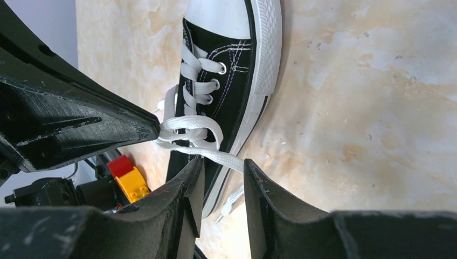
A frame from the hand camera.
Q1. How far does the hand have to reach forward to get level with the shoe seen at <232, 41>? Roughly is fine. Don't use digits.
A1. Seventy millimetres

Q2. how much to nudge the hand left or right for the shoe seen at <232, 41>
Roughly is fine. Don't use digits.
A2. Seven millimetres to the right

